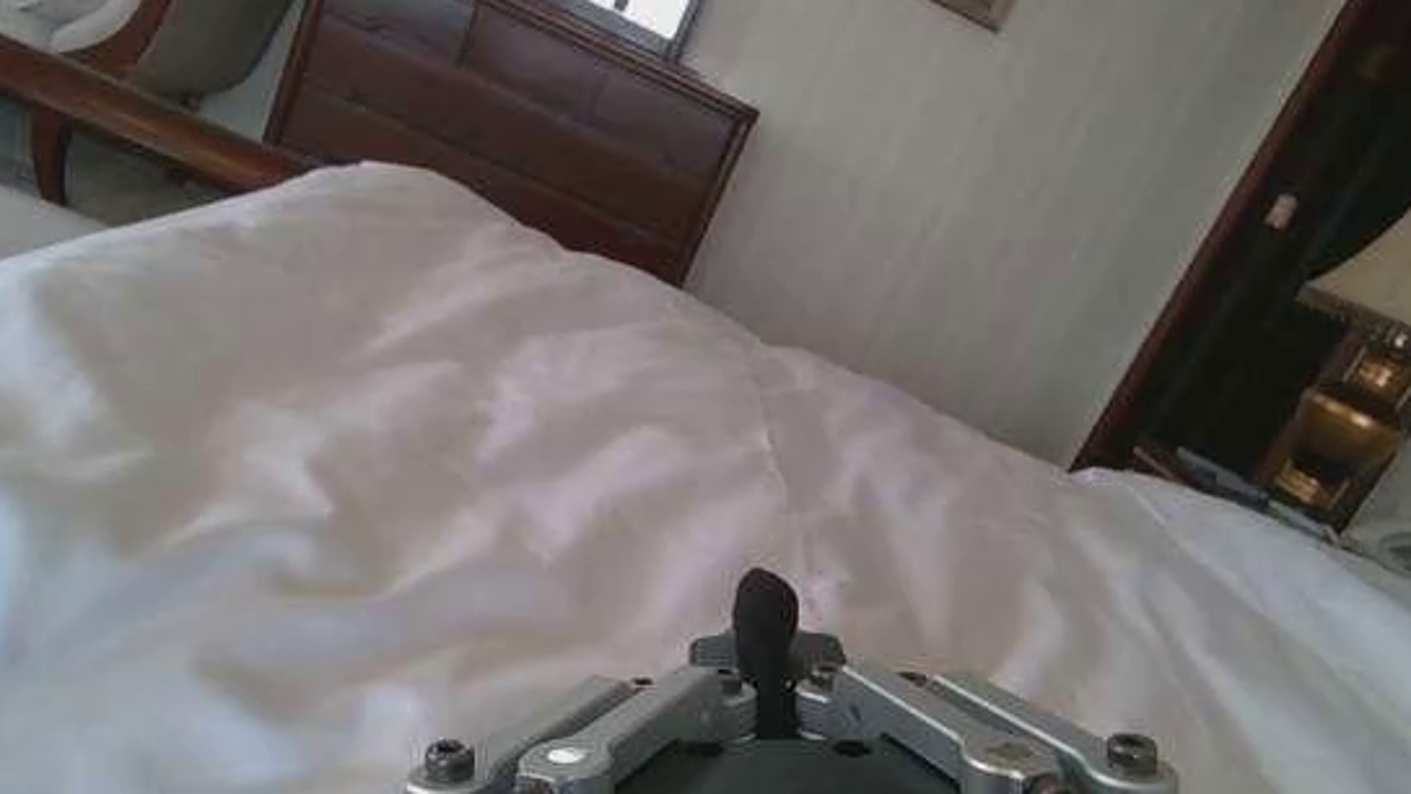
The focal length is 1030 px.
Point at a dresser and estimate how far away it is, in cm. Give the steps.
Position in the image: (424, 66)
Opposite edges: (299, 28), (725, 186)
Size in pixels = sqrt((725 - 299)^2 + (186 - 28)^2) = 454 px
Actual size: about 112.8 cm
Depth = focal length * actual size / size in pixels = 1030 * 112.8 / 454 = 255.9 cm
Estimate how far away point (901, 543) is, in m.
0.783
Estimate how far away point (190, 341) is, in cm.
53.7
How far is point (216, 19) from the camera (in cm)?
248.9
